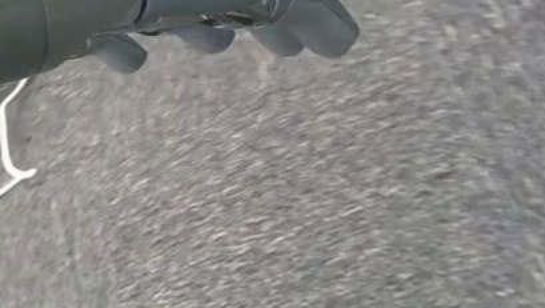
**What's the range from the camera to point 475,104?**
25 cm.

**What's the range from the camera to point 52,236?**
34 cm.

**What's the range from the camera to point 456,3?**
27 cm.

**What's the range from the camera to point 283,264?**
27 cm.

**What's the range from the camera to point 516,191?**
24 cm.

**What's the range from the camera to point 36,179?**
36 cm.

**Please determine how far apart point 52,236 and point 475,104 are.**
25 cm.

